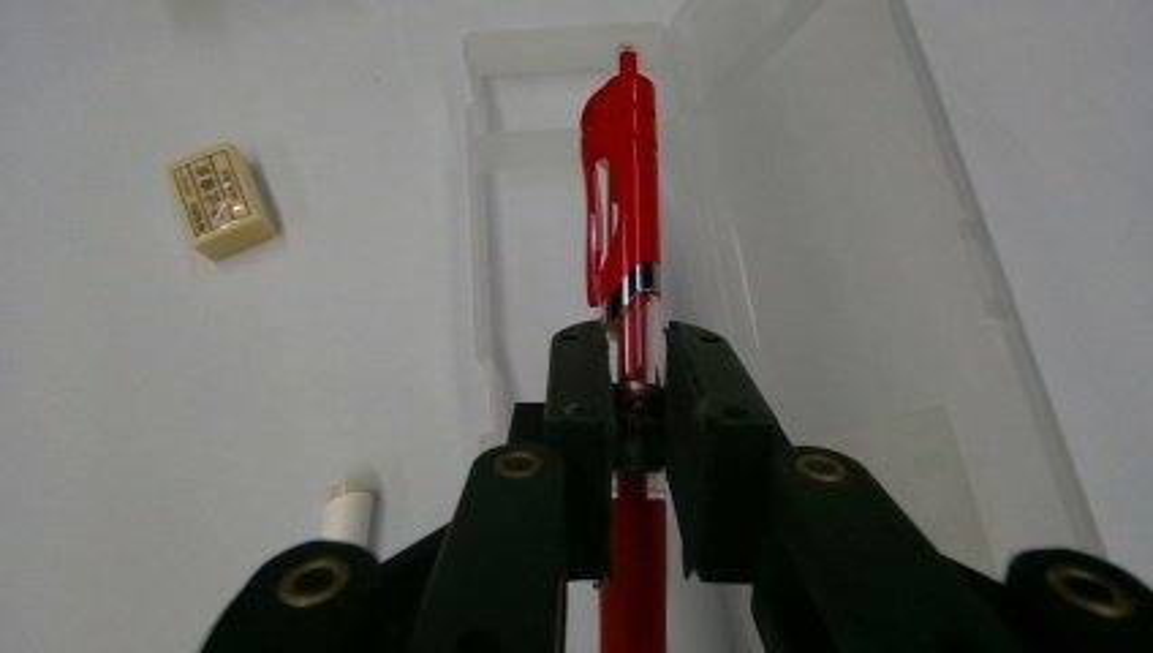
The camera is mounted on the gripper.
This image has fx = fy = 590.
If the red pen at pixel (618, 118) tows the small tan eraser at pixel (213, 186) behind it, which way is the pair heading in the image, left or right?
right
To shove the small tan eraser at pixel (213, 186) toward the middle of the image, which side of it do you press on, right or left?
left
